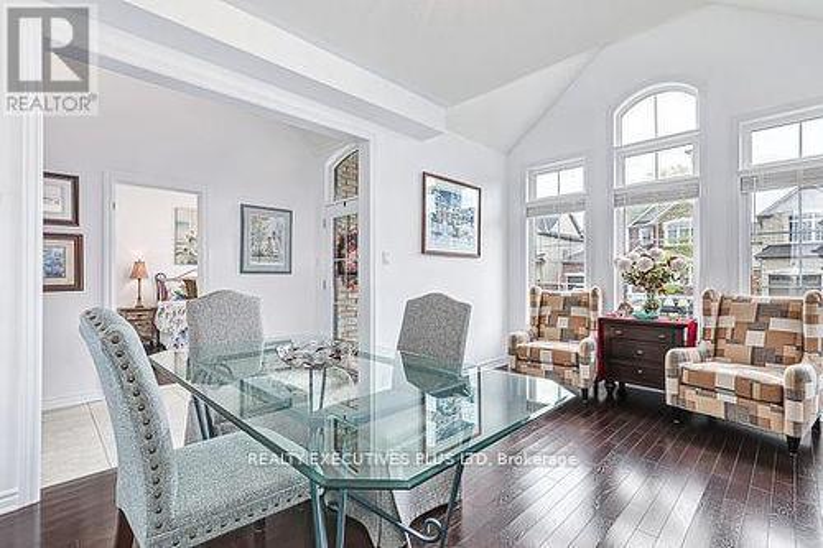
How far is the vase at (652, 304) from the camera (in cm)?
396.1
